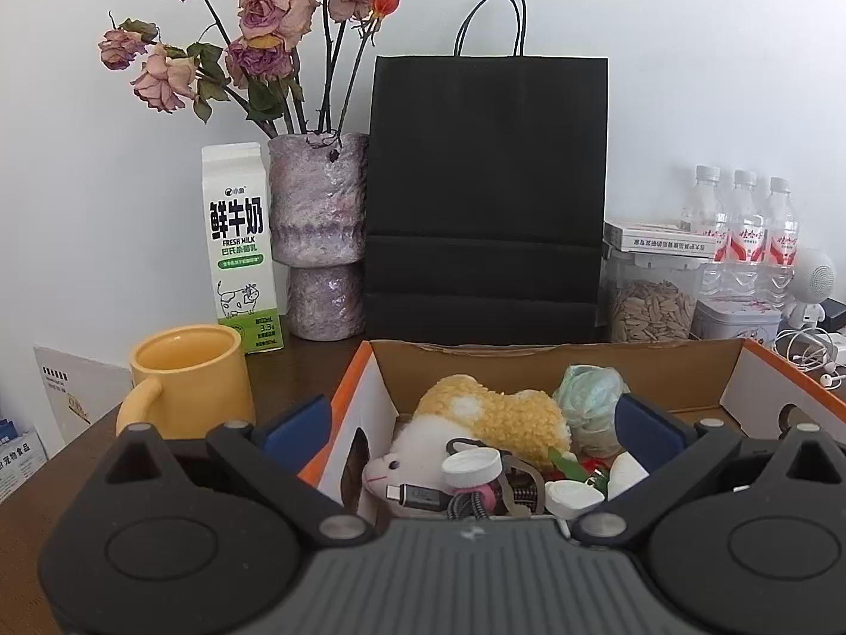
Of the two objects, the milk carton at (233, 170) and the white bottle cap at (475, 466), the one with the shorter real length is the white bottle cap.
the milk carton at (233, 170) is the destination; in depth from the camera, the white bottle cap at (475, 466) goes farther
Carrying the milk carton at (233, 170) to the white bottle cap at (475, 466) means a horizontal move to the right in the frame.
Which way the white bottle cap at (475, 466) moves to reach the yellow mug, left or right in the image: left.
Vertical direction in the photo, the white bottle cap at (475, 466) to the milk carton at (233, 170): up.
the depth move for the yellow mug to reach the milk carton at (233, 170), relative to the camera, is farther
